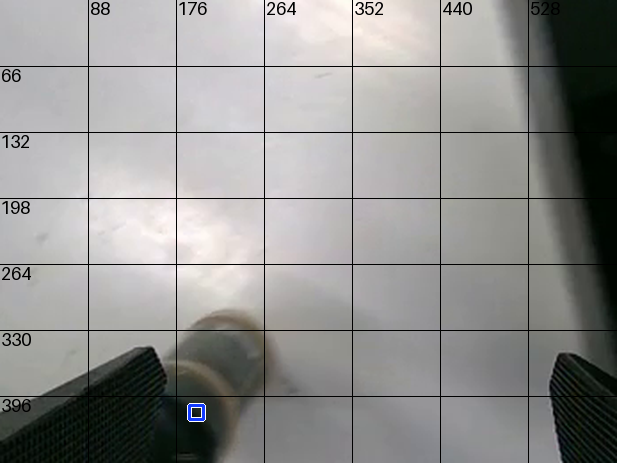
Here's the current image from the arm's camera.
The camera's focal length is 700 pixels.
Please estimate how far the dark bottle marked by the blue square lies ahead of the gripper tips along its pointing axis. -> approx. 10mm
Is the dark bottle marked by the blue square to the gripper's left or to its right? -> left
